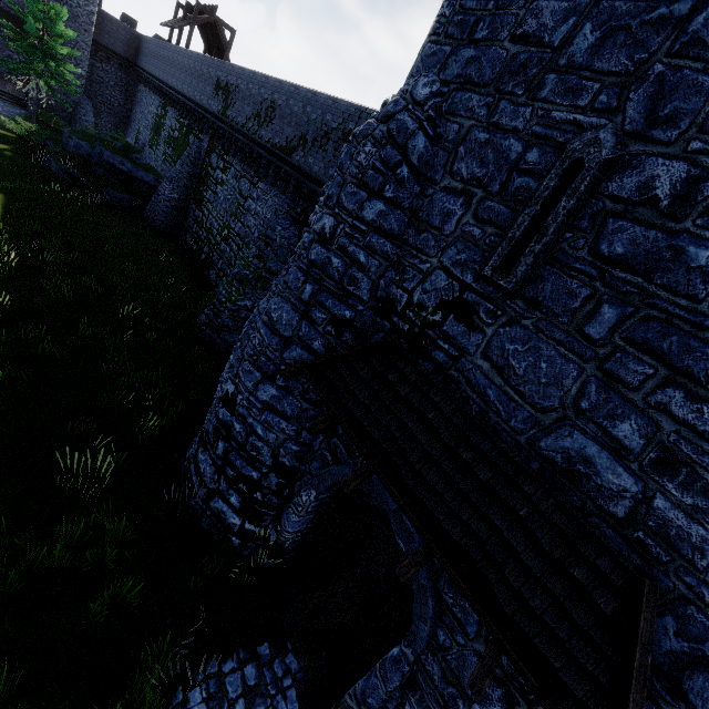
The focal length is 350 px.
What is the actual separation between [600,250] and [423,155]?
3.29 m

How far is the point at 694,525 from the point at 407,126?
6580 millimetres

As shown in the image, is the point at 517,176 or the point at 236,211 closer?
the point at 517,176

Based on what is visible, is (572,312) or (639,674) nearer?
(639,674)

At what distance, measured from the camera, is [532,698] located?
4.32 meters

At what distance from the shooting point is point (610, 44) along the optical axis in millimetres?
4250

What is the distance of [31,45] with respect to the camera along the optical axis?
965 inches

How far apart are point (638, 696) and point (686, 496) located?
182cm

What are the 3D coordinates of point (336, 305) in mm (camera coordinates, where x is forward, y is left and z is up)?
(6680, 344, 929)

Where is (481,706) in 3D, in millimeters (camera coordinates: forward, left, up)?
(4727, -1691, -4690)

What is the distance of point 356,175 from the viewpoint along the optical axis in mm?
6426

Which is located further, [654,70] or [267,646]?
[267,646]

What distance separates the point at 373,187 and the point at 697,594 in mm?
6654

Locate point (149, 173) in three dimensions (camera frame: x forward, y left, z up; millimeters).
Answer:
(23875, 13840, 12199)

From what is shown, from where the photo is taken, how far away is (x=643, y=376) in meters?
3.81

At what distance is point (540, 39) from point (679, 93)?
2087 mm

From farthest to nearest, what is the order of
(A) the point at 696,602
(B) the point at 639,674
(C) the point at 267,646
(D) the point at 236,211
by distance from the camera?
(D) the point at 236,211 → (C) the point at 267,646 → (A) the point at 696,602 → (B) the point at 639,674

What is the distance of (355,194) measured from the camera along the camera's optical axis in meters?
6.44

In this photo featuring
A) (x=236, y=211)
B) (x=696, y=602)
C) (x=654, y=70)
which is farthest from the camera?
(x=236, y=211)

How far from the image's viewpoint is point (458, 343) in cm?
537

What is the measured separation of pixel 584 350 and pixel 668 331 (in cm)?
77

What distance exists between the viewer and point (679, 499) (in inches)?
139

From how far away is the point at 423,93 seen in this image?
19.6 feet
